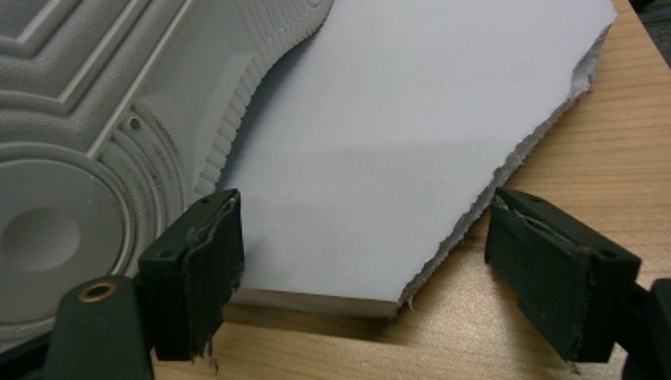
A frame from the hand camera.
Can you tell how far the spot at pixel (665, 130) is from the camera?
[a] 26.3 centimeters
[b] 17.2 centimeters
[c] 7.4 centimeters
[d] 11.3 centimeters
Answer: d
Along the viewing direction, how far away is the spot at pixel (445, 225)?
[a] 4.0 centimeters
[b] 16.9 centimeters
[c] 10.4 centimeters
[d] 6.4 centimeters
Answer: c
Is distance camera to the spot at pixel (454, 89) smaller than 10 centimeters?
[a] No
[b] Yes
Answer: a
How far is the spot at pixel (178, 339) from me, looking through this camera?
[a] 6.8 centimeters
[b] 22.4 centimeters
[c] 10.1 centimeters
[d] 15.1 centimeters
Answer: a
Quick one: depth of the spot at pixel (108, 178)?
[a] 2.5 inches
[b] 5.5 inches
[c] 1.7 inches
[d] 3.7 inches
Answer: d
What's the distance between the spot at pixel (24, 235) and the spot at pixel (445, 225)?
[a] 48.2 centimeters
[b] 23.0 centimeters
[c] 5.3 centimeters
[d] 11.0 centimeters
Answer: d
